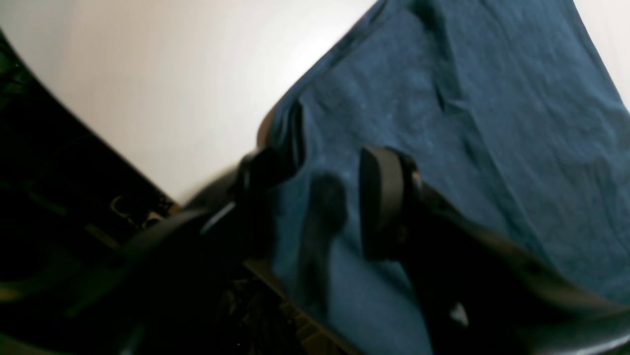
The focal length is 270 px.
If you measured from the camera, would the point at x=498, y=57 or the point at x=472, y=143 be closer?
point at x=472, y=143
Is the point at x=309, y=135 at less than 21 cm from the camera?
Yes.
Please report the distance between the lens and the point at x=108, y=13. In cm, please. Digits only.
10.8
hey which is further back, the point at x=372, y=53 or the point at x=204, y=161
point at x=372, y=53
